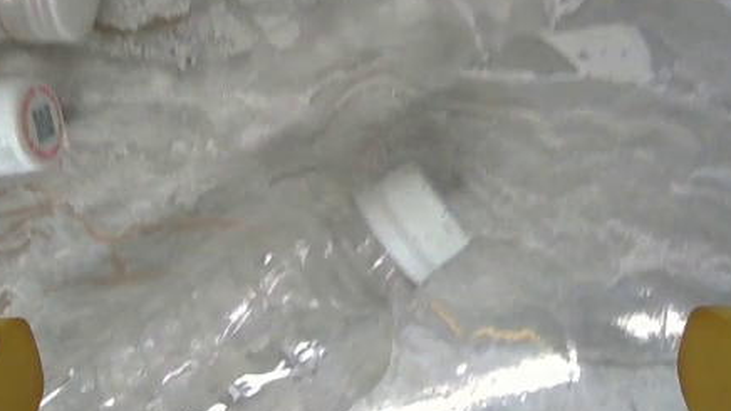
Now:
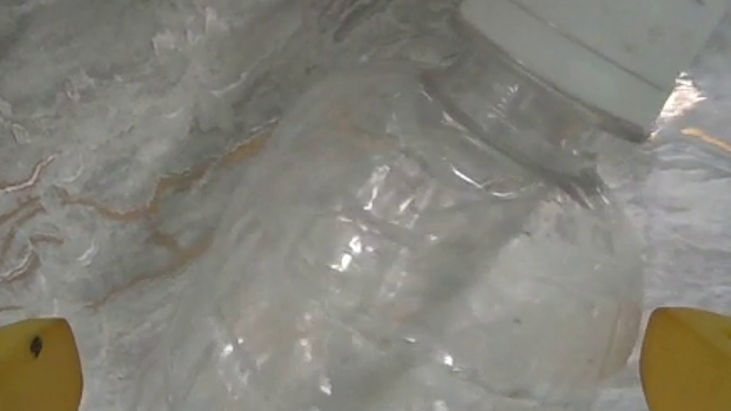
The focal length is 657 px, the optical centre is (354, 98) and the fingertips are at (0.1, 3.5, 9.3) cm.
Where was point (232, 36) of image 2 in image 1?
[216, 159]
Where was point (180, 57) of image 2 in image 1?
[182, 158]
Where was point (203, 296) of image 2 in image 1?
[128, 310]
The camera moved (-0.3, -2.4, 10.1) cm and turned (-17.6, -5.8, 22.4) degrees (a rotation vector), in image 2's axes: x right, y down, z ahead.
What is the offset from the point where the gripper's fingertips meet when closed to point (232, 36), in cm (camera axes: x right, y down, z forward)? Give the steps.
In image 1: (216, 159)
Lens distortion: small
With the camera's turn undone = (216, 159) rotated by (17.6, 5.8, -22.4) degrees = (276, -4)
Parallax in x = 276 - 232 = 44 px
Pixels from centre = 276 - 354 = -78 px
Depth = (focal length * move right - pixels from centre * move ahead) / parallax = (657 * (-0.3) - (-78) * 10.1) / 44 = (-197.1 - (-787.8)) / 44 = 590.7 / 44 = 13.4 cm
Right of the camera = (x - centre x) * depth / focal length = (232 - 354) * 13.4 / 657 = -2.5 cm
Down from the camera = (y - centre y) * depth / focal length = (36 - 98) * 13.4 / 657 = -1.3 cm
Offset = (right, down, depth) - fingertips = (-2.5, -1.3, 13.4) - (0.1, 3.5, 9.3) = (-2.6, -4.8, 4.1) cm
Would the fingertips close on that exact spot? no
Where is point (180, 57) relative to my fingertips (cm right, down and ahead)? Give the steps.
In image 1: (182, 158)
Lens distortion: small
With the camera's turn undone = (182, 158) rotated by (17.6, 5.8, -22.4) degrees = (246, 8)
Parallax in x = 246 - 180 = 66 px
Pixels from centre = 246 - 354 = -108 px
Depth = (focal length * move right - pixels from centre * move ahead) / parallax = (657 * (-0.3) - (-108) * 10.1) / 66 = (-197.1 - (-1090.8)) / 66 = 893.7 / 66 = 13.5 cm
Right of the camera = (x - centre x) * depth / focal length = (180 - 354) * 13.5 / 657 = -3.6 cm
Down from the camera = (y - centre y) * depth / focal length = (57 - 98) * 13.5 / 657 = -0.8 cm
Offset = (right, down, depth) - fingertips = (-3.6, -0.8, 13.5) - (0.1, 3.5, 9.3) = (-3.7, -4.3, 4.2) cm
Would the fingertips close on that exact spot? no
